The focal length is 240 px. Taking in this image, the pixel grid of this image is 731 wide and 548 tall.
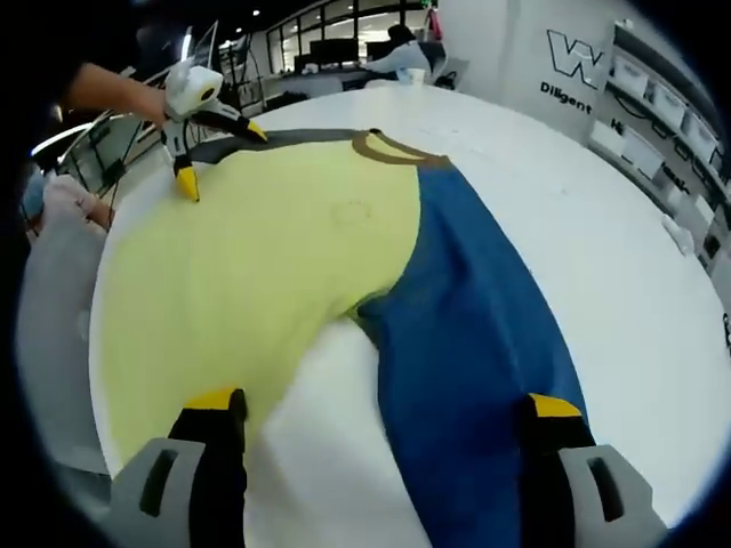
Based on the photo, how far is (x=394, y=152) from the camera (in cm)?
25.8

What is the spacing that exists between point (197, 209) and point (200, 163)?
0.646 feet

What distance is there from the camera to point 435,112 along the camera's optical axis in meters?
0.42

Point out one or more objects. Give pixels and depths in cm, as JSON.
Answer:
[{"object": "blue sleeve", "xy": [468, 308], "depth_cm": 13.9}]

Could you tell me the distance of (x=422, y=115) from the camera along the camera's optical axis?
0.39 meters

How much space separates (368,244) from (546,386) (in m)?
0.15

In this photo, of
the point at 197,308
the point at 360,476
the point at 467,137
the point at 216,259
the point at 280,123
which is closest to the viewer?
the point at 360,476

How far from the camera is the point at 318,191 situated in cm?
20.9

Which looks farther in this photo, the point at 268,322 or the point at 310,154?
the point at 310,154

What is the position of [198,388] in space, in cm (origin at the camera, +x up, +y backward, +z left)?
(-6.2, -10.6, 10.9)

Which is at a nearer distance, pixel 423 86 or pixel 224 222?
pixel 224 222

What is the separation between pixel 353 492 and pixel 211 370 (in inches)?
4.13

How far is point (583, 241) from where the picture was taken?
18.5cm

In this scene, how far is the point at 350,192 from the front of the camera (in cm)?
20.7

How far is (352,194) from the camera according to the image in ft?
0.67

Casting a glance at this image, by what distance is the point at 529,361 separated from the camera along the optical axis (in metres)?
0.12

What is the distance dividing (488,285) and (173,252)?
0.918ft

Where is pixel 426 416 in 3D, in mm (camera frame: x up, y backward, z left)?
(-64, -104, -23)
